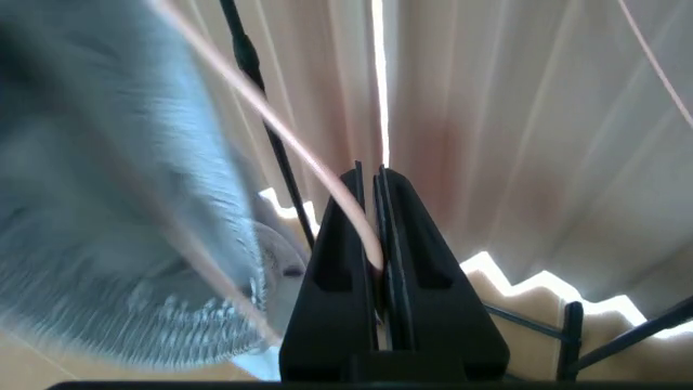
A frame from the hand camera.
**I want to know how far the spot at <534, 359> is from the camera. (Unit: cm) Tell me briefly.**
The spot at <534, 359> has a depth from the camera of 95.3 cm.

**I want to know how far the spot at <434, 177> is from the camera. (Unit: cm) Tell me briefly.**
The spot at <434, 177> has a depth from the camera of 81.6 cm.

**What is the distance between the spot at <434, 177> and the spot at <534, 359>, measured point to point (cm)? Tell me briefly.**
As the crow flies, the spot at <434, 177> to the spot at <534, 359> is 59.9 cm.

